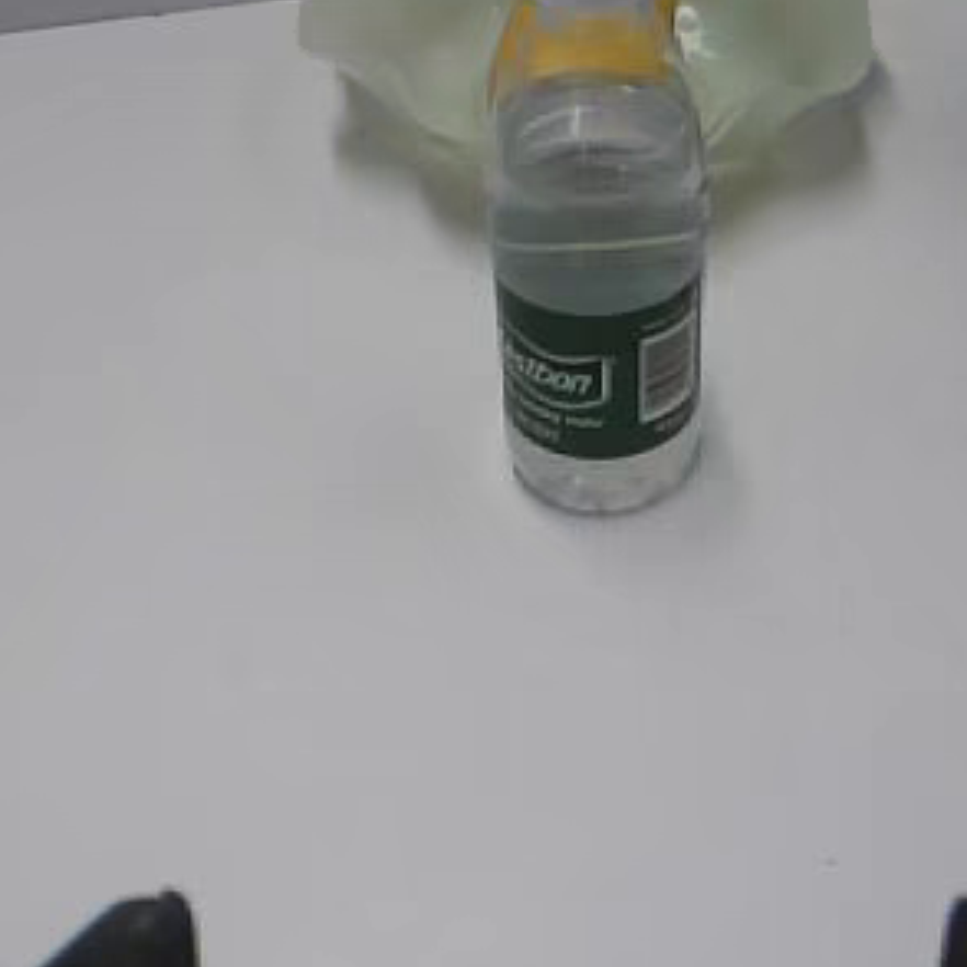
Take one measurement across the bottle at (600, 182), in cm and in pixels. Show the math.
True size ≈ 5.6 cm
Opposite edges: (488, 182), (708, 182)
Size in the image = 708 - 488 = 220 px
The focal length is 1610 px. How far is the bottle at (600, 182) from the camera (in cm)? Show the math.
Depth = focal length · true size / size in the image = 1610 · 5.6 / 220 = 41.0 cm
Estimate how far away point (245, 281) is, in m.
0.562
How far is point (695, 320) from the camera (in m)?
0.446
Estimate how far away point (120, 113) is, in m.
0.635
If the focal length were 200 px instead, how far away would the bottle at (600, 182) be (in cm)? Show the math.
Depth = focal length · true size / size in the image = 200 · 5.6 / 220 = 5.1 cm
